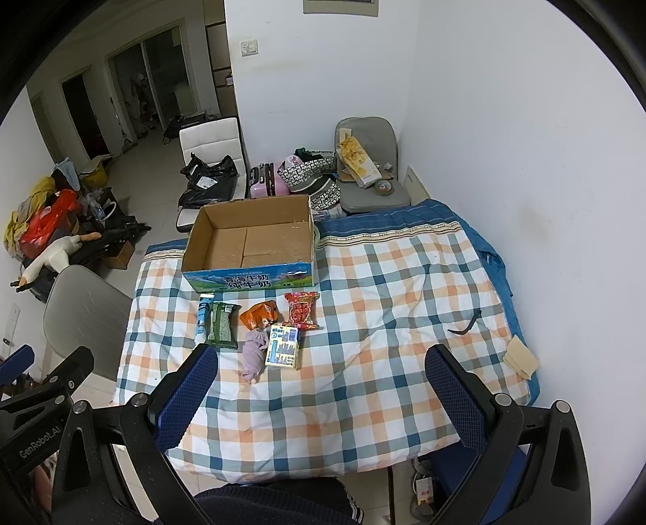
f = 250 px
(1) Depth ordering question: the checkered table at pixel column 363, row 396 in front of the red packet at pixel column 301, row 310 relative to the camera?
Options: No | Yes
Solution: Yes
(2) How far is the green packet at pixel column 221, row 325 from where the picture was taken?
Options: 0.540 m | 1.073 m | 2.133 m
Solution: 0.540 m
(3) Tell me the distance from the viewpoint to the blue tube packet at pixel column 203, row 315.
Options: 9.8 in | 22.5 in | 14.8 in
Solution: 22.5 in
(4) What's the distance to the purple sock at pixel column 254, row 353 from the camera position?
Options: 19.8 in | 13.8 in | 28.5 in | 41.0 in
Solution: 19.8 in
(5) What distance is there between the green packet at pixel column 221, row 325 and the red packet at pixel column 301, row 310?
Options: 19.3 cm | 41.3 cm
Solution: 19.3 cm
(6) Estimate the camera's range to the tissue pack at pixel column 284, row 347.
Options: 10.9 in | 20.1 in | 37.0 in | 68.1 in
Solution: 20.1 in
